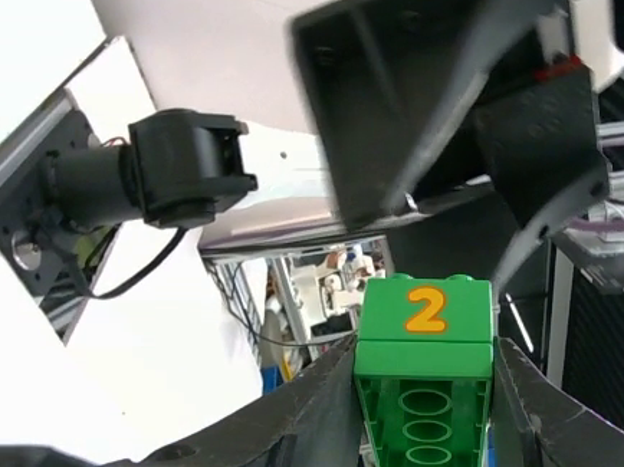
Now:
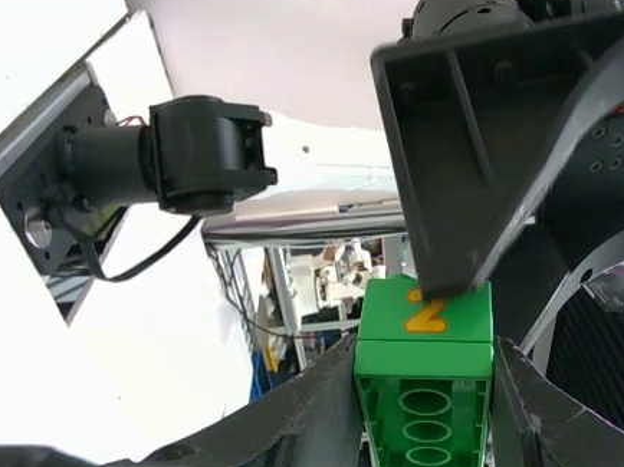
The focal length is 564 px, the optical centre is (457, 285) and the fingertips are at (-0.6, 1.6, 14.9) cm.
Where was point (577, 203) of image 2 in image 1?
[529, 170]
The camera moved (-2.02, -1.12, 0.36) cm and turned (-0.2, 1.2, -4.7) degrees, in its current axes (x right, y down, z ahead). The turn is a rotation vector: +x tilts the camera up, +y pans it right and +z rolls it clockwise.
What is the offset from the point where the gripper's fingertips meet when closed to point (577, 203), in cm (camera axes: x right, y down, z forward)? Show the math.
Same point in image 1: (529, 170)
Lens distortion: small
Without the rotation = (529, 170) rotated by (0.2, -1.2, 4.7) degrees = (526, 174)
Parallax in x = 526 - 577 = -51 px
Pixels from centre = 526 - 457 = 69 px
Depth = (focal length × move right - pixels from centre × move ahead) / parallax = (564 × (-2.02) - 69 × 0.36) / (-51) = (-1139.28 - 24.84) / (-51) = -1164.12 / (-51) = 22.8 cm
Right of the camera = (x - centre x) × depth / focal length = (577 - 457) × 22.8 / 564 = 4.9 cm
Down from the camera = (y - centre y) × depth / focal length = (203 - 285) × 22.8 / 564 = -3.3 cm
From the fingertips = (right, down, depth) - fingertips = (4.9, -3.3, 22.8) - (-0.6, 1.6, 14.9) = (5.5, -4.9, 7.9) cm
Between the fingers? no
